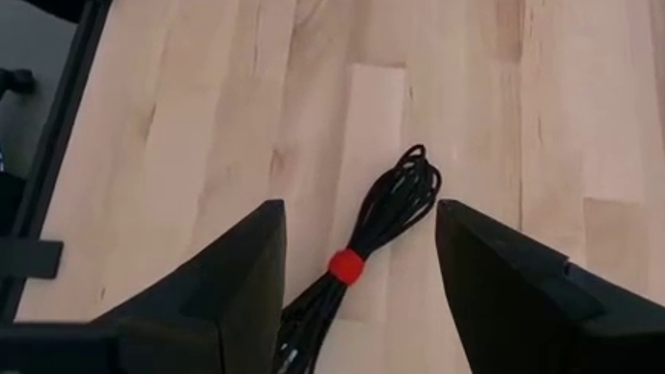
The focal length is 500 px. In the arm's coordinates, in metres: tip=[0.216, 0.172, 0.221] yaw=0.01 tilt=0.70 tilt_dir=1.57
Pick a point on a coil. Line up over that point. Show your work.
Coil: pixel (361, 243)
Going straight down, the gripper lands at: (332, 278)
Error right in the image ≈ 0.018 m
Error up in the image ≈ 0.022 m
Image right, in the arm's axes = (cos(yaw), sin(yaw)) = (cos(0.01), sin(0.01)) = (1.000, 0.010)
Image up, in the arm's axes = (-sin(yaw), cos(yaw)) = (-0.010, 1.000)
Move = error right × image right + error up × image up = 0.018 × (1.000, 0.010) + 0.022 × (-0.010, 1.000) = (0.018, 0.022) m
New position = tip + move = (0.216, 0.172) + (0.018, 0.022) = (0.234, 0.194) m
Length of the move = √(0.018² + 0.022²) = 0.028 m
Lined up before moving (within 0.02 m)? 0.028 ≥ 0.02, so no
